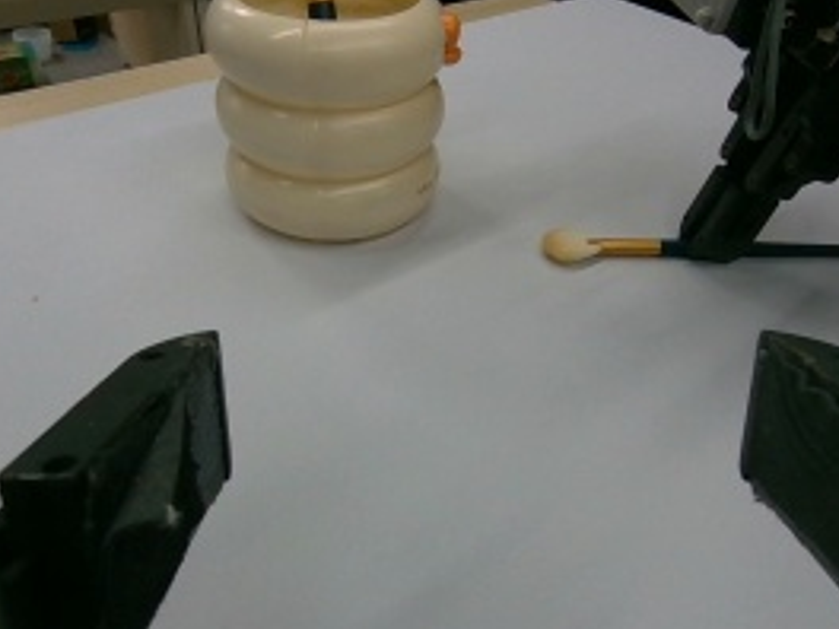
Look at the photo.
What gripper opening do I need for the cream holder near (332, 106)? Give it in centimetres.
approx. 9.7 centimetres
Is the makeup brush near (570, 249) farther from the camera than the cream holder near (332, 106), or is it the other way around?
the makeup brush
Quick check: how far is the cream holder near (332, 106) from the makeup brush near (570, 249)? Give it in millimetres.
approx. 125 millimetres
